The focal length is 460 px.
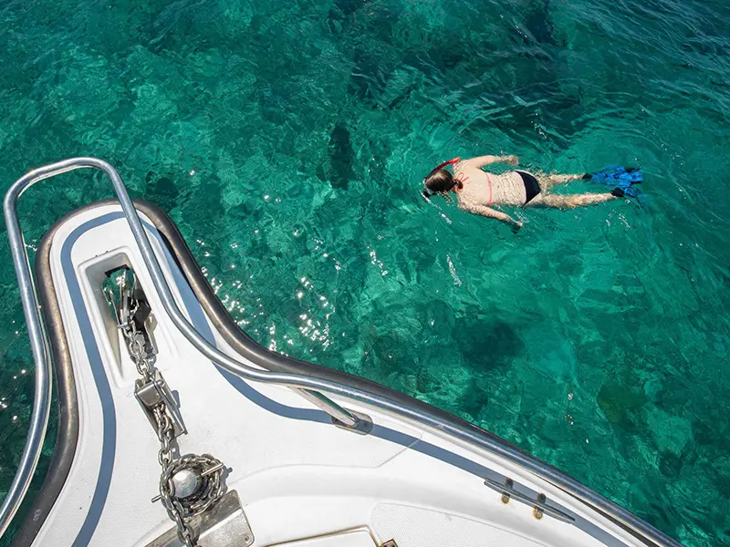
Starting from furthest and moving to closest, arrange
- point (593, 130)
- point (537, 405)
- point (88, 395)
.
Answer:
point (593, 130)
point (537, 405)
point (88, 395)

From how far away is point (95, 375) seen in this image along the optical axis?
12.0 ft

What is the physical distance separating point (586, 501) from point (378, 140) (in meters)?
5.74

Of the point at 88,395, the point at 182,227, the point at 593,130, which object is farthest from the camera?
the point at 593,130

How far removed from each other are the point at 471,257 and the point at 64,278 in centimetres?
459

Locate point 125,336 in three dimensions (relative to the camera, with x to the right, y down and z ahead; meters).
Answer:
(-1.91, 0.51, 3.72)

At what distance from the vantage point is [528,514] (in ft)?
10.2

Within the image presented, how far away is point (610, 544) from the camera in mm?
3014

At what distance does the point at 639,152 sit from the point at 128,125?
7918mm

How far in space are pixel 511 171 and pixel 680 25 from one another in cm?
659

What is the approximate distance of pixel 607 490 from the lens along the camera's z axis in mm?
4677

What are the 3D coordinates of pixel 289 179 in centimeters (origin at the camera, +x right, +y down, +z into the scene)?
(-110, -138, 676)

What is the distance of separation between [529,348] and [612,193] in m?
2.43

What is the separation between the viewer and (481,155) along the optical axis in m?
7.06

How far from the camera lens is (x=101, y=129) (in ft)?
23.0

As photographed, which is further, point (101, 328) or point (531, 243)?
point (531, 243)

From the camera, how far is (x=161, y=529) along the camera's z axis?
10.1 ft

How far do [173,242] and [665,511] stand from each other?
18.3 feet

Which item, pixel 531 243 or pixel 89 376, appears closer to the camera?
pixel 89 376

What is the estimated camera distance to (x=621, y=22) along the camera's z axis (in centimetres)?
927

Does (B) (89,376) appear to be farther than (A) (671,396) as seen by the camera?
No

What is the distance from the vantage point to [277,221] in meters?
6.38

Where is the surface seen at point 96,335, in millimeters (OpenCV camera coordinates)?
(-2183, 501, 3794)
